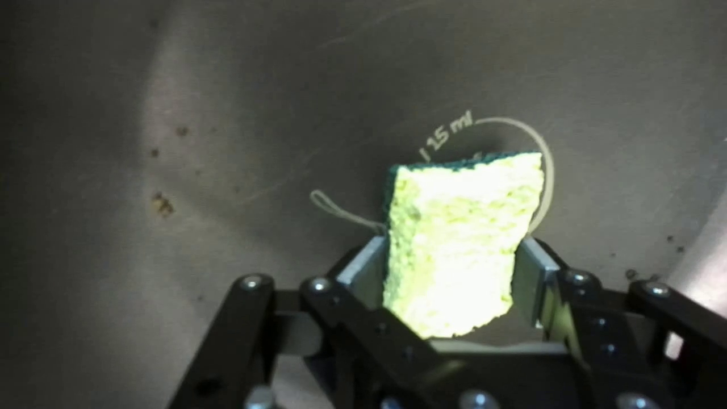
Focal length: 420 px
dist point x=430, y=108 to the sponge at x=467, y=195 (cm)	3
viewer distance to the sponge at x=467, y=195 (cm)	13
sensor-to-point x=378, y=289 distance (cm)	12
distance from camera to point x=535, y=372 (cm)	9
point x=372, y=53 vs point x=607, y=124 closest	point x=372, y=53
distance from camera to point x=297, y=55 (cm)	13
